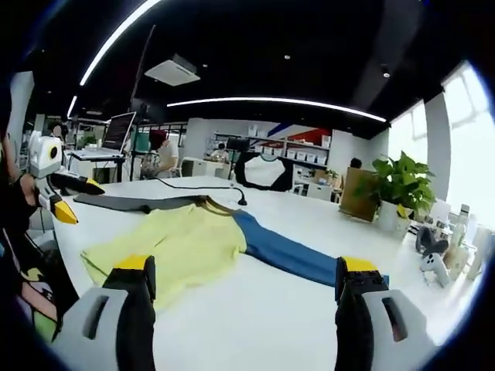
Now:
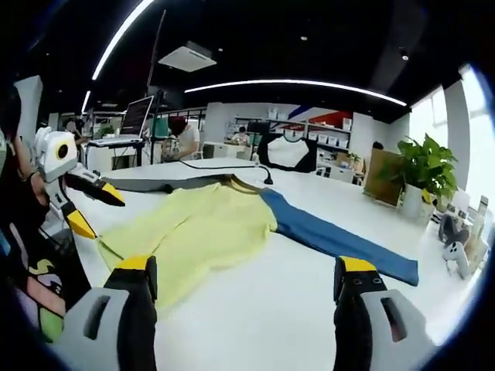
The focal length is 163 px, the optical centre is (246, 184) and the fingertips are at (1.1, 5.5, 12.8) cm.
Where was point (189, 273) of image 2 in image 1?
[165, 289]
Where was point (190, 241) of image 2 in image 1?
[167, 260]
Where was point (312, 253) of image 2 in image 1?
[279, 274]
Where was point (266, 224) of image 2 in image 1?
[236, 246]
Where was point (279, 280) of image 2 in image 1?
[246, 298]
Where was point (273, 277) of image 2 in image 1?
[241, 294]
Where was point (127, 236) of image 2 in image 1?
[109, 252]
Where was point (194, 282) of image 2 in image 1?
[171, 297]
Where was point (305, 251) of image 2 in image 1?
[273, 271]
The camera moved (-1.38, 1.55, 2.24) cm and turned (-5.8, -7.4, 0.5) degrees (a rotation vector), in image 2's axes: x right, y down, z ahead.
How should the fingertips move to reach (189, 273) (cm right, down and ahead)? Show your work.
In image 1: (165, 289)
Lens distortion: too large to triangulate
Estimated depth ≈ 15.6 cm
Right of the camera ≈ -6.4 cm
Down from the camera ≈ 10.0 cm
From the fingertips = (right, down, depth) - fingertips = (-6.4, 10.0, 15.6) - (1.1, 5.5, 12.8) = (-7.5, 4.5, 2.8) cm
Would closing now pinch that exact spot? no
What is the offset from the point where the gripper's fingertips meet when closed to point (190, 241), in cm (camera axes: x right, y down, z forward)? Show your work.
In image 1: (167, 260)
Lens distortion: too large to triangulate
Estimated depth ≈ 21.5 cm
Right of the camera ≈ -8.0 cm
Down from the camera ≈ 8.2 cm
From the fingertips = (right, down, depth) - fingertips = (-8.0, 8.2, 21.5) - (1.1, 5.5, 12.8) = (-9.1, 2.7, 8.7) cm
Would closing now pinch that exact spot? no
